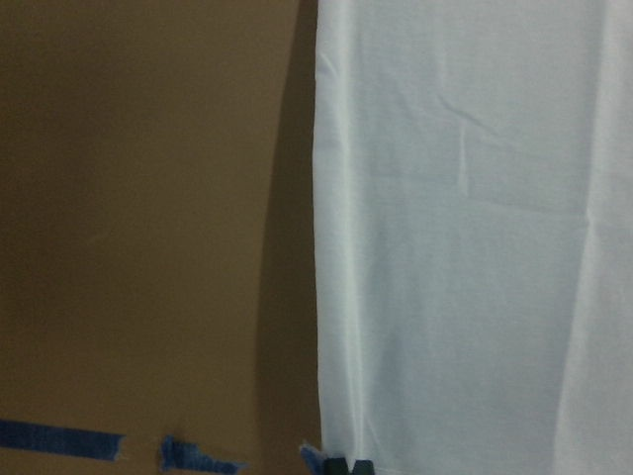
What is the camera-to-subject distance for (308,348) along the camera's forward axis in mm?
190

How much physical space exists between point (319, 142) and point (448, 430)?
13.3 centimetres

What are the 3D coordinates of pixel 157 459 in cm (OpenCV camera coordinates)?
(-6.2, 8.6, 18.0)

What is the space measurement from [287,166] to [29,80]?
0.112 m

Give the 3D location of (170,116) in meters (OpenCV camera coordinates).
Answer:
(-0.062, -0.052, 0.193)

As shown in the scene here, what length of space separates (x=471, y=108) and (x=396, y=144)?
39mm

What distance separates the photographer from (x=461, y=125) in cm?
20.6

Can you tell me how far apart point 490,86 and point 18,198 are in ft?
0.679

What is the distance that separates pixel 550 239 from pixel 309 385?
124mm

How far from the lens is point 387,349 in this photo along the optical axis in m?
0.193

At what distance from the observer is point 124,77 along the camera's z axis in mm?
193

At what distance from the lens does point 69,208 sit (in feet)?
0.608

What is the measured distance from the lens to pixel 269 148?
196mm

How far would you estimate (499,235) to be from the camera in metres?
0.203

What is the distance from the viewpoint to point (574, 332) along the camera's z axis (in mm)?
203

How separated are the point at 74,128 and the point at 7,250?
56mm

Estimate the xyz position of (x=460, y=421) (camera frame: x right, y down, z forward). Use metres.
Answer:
(0.060, 0.076, 0.193)

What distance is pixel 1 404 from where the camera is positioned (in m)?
0.175

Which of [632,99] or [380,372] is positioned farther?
[632,99]

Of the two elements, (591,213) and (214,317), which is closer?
(214,317)
